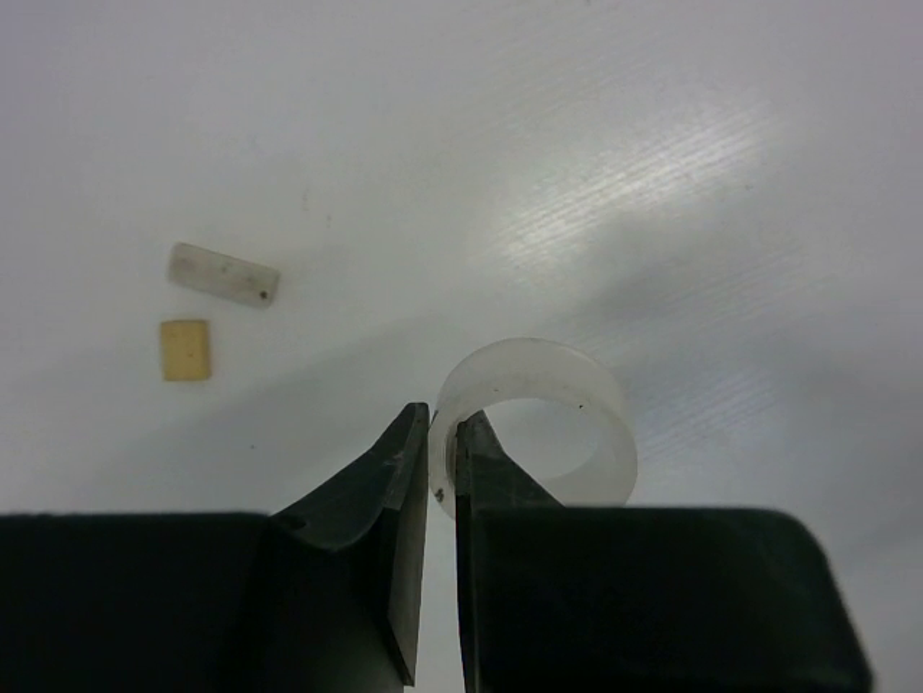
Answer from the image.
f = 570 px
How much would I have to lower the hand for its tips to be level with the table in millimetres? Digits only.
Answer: 166
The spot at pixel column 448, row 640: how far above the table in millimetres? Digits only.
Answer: 0
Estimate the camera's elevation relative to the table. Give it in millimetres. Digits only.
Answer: 311
